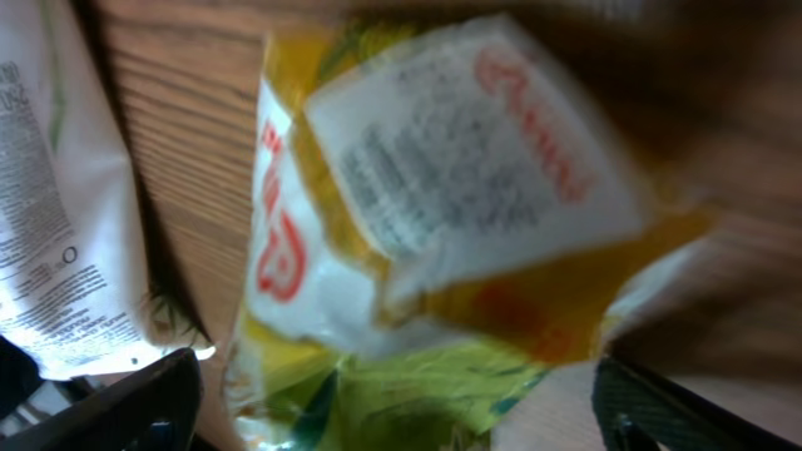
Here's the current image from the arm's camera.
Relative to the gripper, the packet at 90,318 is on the left.
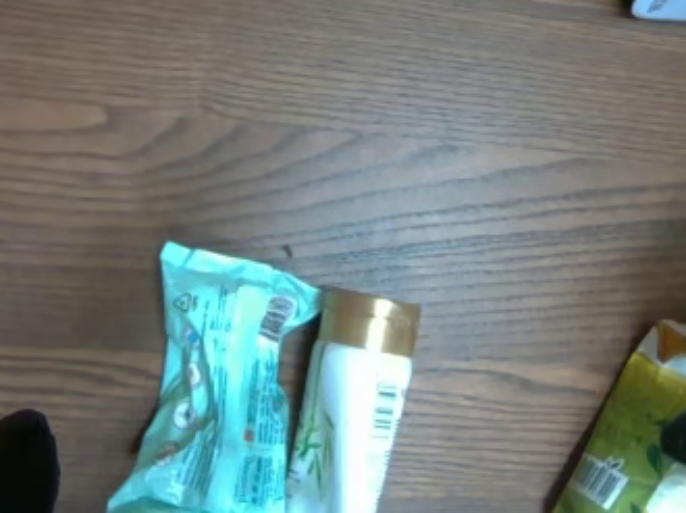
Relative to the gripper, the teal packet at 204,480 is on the left.
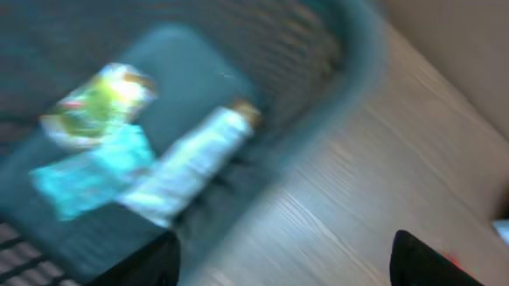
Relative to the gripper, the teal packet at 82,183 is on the left.
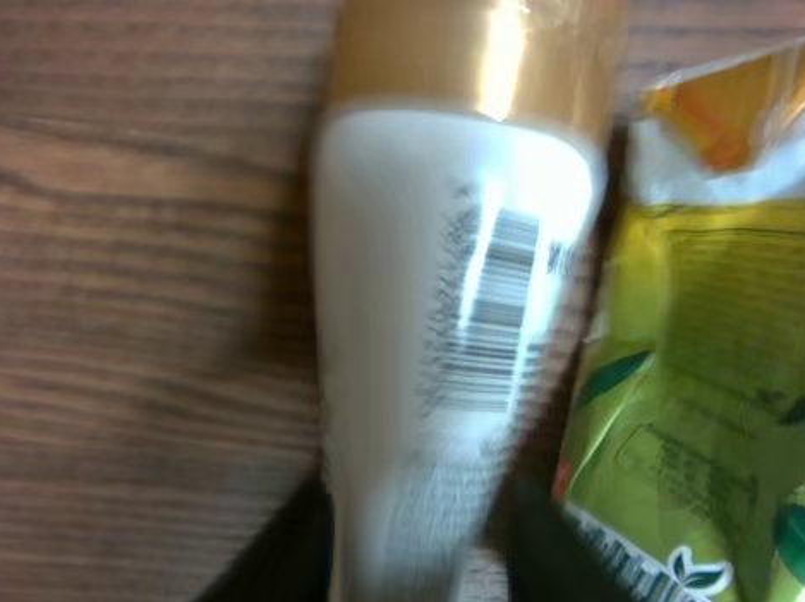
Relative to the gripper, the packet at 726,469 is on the right.
